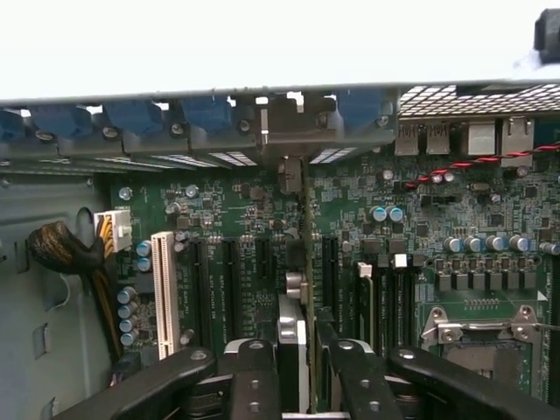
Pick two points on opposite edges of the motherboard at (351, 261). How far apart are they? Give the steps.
True size ≈ 26.3 cm
Edge pixels: (134, 245), (552, 276)
Apparent size = sqrt((552 - 134)^2 + (276 - 245)^2) = 419 px
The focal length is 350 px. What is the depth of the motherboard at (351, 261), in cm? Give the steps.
Depth = focal length * true size / apparent size = 350 * 26.3 / 419 = 22.0 cm
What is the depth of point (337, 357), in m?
0.100
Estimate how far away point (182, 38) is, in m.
0.061
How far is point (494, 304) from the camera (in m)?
0.216
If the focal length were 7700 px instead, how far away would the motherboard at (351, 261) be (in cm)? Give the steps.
Depth = focal length * true size / apparent size = 7700 * 26.3 / 419 = 483.3 cm
